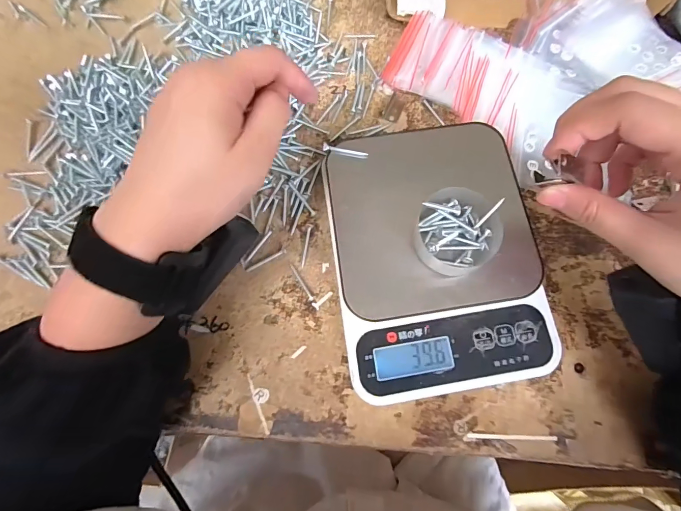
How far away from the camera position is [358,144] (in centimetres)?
28.2

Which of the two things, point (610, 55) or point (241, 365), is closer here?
point (241, 365)

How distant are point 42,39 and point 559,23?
1.606ft

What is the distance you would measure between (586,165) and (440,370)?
15.5 cm

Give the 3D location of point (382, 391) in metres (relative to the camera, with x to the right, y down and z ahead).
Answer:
(0.030, 0.089, 0.251)

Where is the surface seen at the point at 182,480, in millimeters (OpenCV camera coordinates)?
(-159, 229, 417)

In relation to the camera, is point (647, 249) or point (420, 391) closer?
point (647, 249)

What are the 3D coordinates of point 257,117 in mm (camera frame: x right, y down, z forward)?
(-42, -72, 192)

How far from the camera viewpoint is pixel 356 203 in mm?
268

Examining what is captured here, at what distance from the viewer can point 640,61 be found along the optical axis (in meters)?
0.31

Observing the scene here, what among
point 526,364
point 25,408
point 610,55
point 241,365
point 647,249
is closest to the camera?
point 647,249

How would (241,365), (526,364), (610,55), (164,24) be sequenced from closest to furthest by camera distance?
(526,364)
(241,365)
(610,55)
(164,24)

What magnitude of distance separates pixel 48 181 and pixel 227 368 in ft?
0.70

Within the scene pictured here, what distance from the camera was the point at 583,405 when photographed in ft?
0.84

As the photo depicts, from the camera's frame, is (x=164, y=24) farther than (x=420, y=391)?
Yes

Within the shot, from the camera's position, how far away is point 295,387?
273mm

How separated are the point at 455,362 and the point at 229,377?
6.25 inches

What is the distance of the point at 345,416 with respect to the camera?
26.6 centimetres

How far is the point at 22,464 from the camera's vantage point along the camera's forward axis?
0.20 metres

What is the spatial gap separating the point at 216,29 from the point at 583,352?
40.3cm

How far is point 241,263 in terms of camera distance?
296 mm

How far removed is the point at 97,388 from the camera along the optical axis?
0.672 ft

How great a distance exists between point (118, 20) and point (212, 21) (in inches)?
4.28
